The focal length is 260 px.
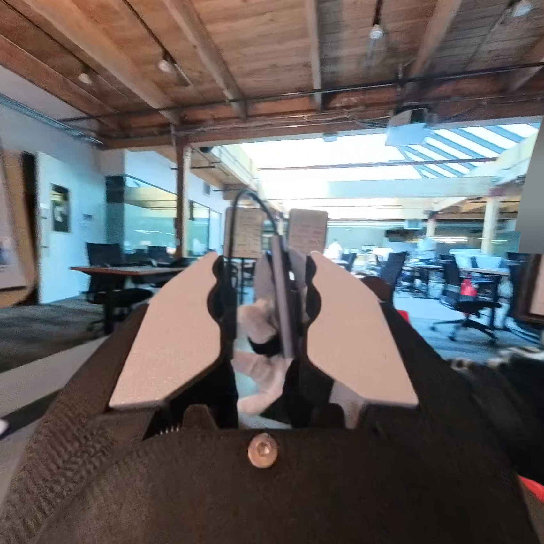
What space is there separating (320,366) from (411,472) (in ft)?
0.093

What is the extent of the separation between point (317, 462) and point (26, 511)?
52 millimetres

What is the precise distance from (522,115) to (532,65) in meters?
0.918

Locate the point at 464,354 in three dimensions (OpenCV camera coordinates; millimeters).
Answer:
(1904, 828, 2601)

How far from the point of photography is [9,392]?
38.1 cm

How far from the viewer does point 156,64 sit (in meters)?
3.486

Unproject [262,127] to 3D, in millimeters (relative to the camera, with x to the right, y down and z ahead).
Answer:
(-167, -2448, 4380)

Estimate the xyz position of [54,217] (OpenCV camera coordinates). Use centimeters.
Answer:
(-365.6, -89.9, 422.0)

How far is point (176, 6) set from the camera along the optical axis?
240.2cm

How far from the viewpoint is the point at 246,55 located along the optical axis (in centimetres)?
331.6

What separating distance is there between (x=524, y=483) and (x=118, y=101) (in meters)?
5.921

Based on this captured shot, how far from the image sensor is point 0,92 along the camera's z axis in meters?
3.491

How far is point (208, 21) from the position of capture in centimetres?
283.7

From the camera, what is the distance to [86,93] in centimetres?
414.1

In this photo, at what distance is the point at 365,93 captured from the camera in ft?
12.915

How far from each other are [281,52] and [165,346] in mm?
4241

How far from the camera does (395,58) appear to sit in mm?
3317

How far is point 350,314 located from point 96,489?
75 millimetres
